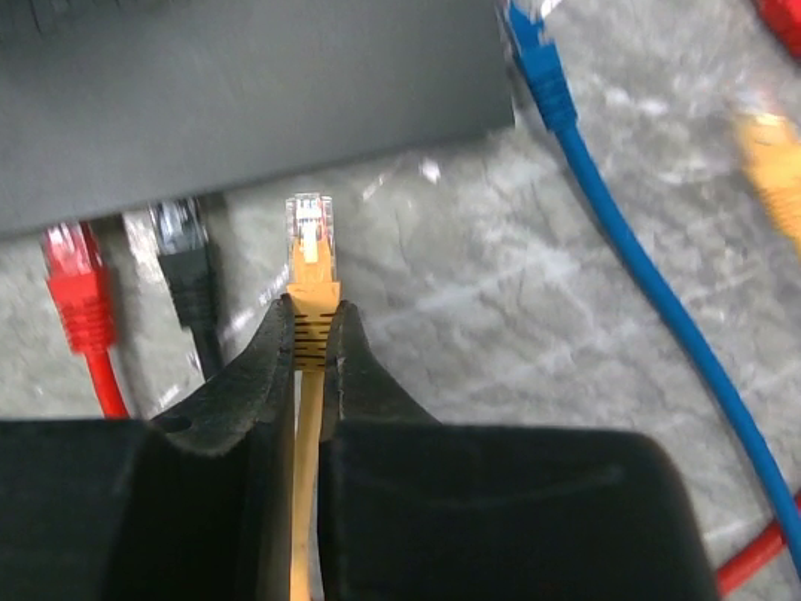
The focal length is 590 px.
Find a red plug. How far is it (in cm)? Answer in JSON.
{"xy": [78, 280], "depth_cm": 14.8}
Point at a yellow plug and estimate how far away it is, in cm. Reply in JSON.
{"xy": [313, 290], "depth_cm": 14.3}
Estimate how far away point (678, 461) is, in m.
0.177
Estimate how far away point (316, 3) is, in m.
0.135
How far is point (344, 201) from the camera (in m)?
0.165
